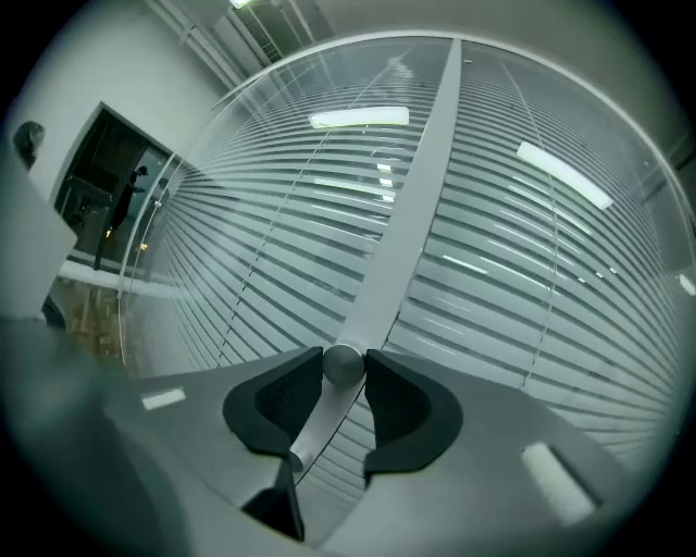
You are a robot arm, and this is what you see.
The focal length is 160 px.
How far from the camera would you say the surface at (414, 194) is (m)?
0.125 m
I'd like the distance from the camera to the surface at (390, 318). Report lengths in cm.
11.9 cm
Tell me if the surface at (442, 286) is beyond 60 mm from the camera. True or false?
true
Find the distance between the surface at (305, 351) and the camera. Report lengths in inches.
3.6 in
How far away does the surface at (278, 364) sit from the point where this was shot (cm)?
6.9 cm
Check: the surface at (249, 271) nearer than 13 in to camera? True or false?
true
